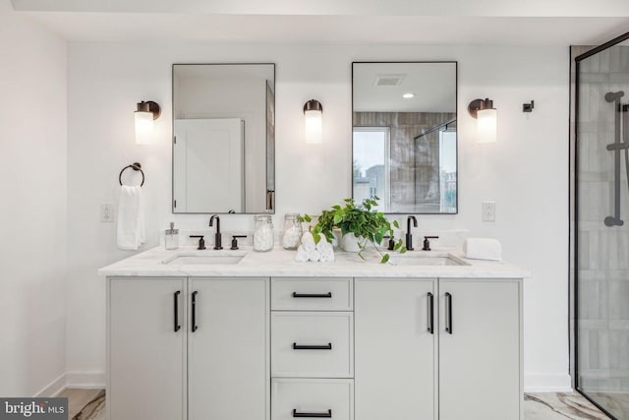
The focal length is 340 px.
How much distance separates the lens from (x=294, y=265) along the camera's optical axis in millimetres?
1662

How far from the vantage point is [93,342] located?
2.21 meters

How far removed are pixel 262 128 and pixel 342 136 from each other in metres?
0.51

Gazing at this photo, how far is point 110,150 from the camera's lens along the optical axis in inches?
86.7

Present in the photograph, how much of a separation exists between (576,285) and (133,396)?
8.42 ft

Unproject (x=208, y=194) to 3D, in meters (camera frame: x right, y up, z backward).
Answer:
(-0.67, 0.10, -2.20)

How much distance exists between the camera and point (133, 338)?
1604 mm

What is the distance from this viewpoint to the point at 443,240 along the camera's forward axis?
2.18 meters

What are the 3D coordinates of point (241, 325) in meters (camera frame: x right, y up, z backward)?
(-0.34, -0.53, -1.60)

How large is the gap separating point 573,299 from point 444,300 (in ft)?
3.89

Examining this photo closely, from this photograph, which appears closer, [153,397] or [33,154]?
[153,397]

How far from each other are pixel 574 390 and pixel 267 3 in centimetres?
292

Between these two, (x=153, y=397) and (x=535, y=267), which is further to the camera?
(x=535, y=267)

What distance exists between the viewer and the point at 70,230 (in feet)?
7.21

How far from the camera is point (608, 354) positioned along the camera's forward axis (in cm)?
201

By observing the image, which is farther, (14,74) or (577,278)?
(577,278)

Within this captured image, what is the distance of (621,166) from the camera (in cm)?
192

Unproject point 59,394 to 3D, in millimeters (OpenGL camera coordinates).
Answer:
(-1563, -1132, -2109)

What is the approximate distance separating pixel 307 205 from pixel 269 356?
37.5 inches

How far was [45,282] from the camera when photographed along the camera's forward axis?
2025 millimetres

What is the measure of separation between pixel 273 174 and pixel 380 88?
34.1 inches
